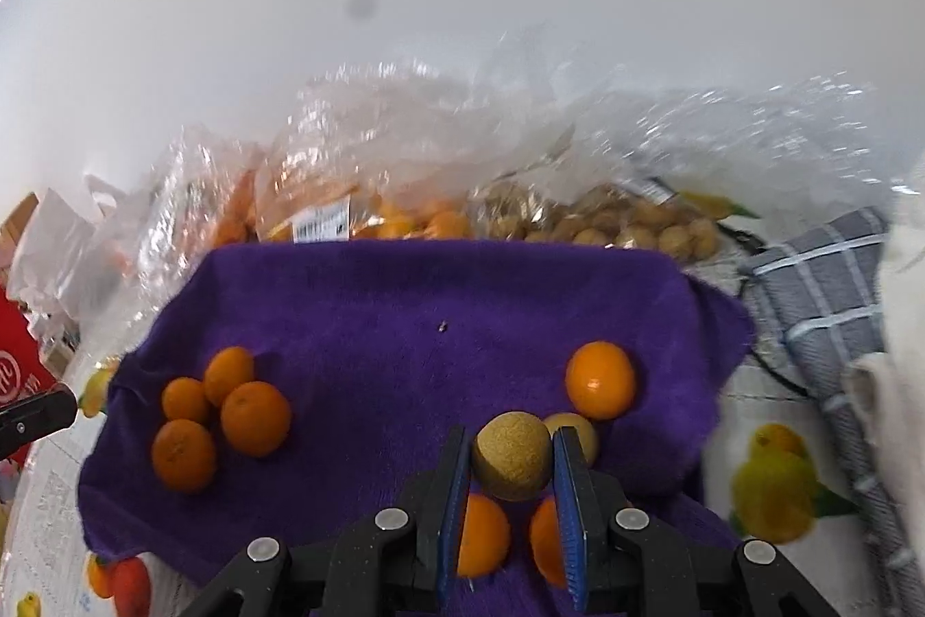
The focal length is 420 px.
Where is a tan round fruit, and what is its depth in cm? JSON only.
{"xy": [511, 448], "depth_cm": 11.1}
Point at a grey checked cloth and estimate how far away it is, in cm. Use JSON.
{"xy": [817, 281], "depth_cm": 19.0}
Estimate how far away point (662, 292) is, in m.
0.21
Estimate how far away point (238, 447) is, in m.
0.18
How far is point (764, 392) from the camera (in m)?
0.20
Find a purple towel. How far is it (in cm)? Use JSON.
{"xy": [386, 343], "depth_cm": 23.3}
